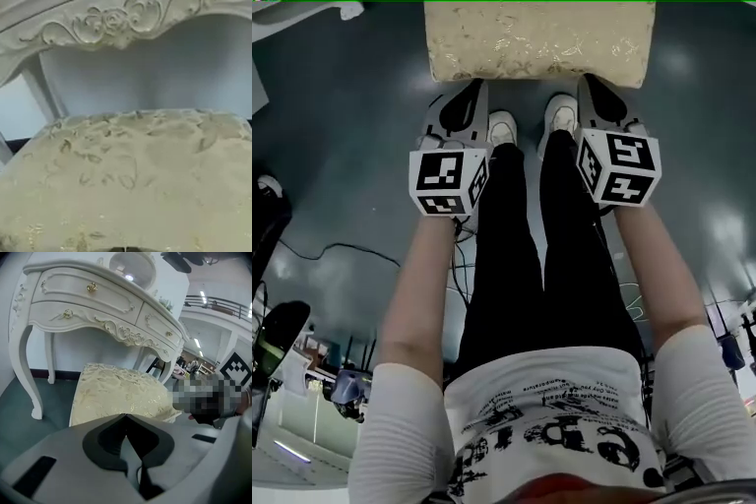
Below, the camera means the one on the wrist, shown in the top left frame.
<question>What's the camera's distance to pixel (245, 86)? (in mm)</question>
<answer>678</answer>
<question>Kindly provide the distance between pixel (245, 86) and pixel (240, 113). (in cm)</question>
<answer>12.7</answer>
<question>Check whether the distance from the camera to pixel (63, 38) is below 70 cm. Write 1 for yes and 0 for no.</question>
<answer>1</answer>
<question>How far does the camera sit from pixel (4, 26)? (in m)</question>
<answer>0.266</answer>
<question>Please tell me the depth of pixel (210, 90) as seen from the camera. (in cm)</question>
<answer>71.6</answer>
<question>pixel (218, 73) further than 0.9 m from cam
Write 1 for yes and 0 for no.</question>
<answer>0</answer>
